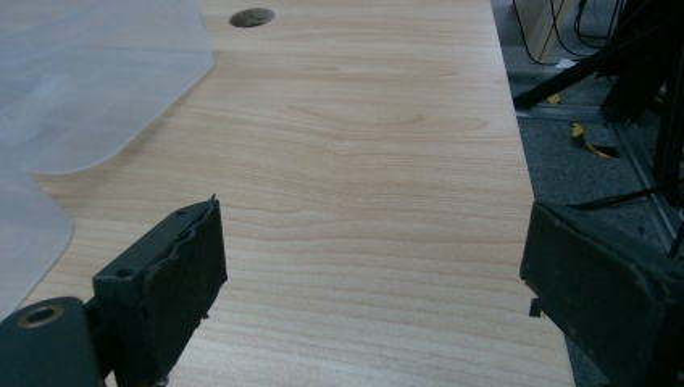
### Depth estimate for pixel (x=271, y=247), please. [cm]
18.3 centimeters

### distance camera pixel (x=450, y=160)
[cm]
21.6 centimeters

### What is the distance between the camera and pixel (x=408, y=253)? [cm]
17.5 centimeters

